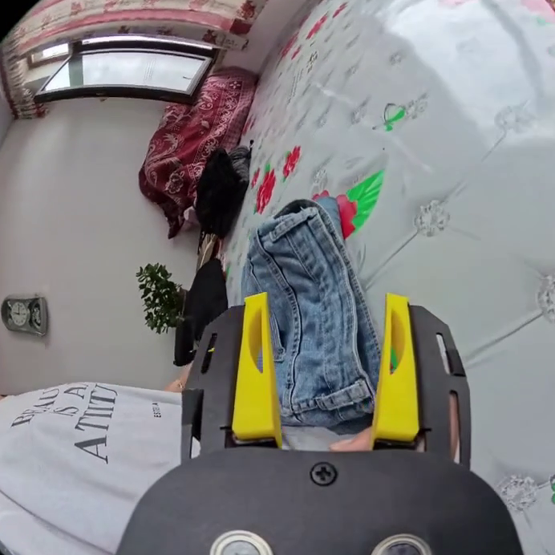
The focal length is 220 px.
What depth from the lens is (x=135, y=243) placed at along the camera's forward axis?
1652 millimetres

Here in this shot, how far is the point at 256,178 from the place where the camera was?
806mm

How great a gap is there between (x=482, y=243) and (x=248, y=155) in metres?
1.041

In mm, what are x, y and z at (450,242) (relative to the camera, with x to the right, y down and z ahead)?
(143, -33, 152)

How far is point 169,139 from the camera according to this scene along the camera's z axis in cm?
137.8

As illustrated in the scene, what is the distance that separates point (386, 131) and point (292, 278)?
22.8cm

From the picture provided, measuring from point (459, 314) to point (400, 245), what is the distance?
93mm

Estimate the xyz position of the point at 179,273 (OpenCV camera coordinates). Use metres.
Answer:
(-0.792, -0.040, 1.744)

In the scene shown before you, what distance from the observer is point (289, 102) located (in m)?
0.635

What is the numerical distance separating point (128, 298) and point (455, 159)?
6.436 feet

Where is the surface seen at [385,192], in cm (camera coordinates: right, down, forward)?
(12.0, -10.0, 22.9)

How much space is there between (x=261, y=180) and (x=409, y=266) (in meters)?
0.648

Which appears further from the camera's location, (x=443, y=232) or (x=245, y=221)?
(x=245, y=221)

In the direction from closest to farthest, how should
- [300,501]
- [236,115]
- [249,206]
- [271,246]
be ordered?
[300,501]
[271,246]
[249,206]
[236,115]

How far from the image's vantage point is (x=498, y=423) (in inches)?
3.35

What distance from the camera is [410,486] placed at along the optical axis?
3.0cm

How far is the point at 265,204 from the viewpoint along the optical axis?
2.076 feet

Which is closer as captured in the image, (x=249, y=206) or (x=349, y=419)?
(x=349, y=419)

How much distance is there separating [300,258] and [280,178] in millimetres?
381

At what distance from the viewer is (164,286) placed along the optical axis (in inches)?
51.08

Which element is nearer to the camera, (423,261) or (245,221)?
(423,261)

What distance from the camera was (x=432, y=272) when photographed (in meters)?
0.166

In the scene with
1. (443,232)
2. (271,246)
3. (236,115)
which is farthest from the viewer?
(236,115)
